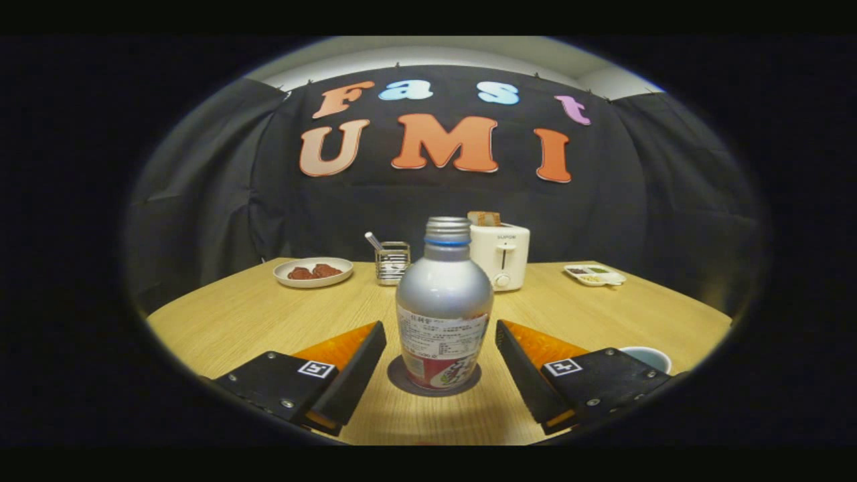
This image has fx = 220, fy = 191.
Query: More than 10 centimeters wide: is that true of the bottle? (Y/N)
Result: N
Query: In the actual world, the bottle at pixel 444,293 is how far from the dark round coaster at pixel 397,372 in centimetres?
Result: about 13.6 centimeters
